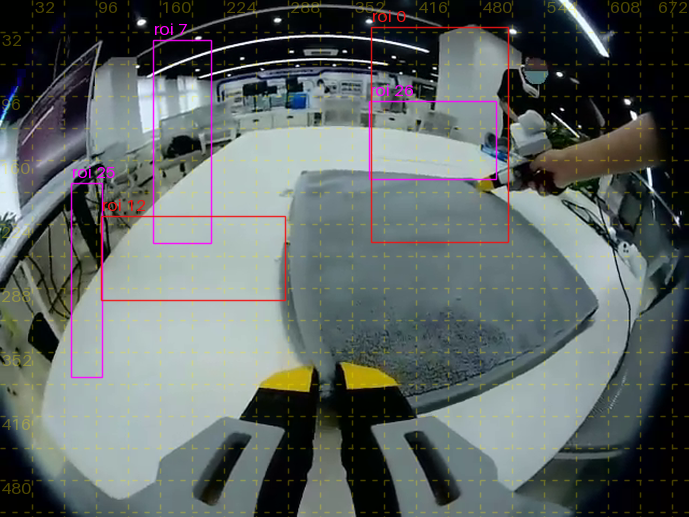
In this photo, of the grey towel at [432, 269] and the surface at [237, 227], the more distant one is the surface at [237, 227].
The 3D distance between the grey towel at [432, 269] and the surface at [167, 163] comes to 2613 millimetres.
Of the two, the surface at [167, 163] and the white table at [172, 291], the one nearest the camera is the white table at [172, 291].
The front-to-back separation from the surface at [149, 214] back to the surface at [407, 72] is 3939 millimetres.
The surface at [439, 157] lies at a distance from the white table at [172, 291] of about 675 millimetres.
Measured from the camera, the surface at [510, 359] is 116 millimetres away.
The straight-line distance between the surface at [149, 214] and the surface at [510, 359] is 493 millimetres.
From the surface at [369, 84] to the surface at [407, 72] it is 1146 millimetres.
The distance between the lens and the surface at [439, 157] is 563 millimetres.
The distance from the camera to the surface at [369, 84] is 4387 millimetres.
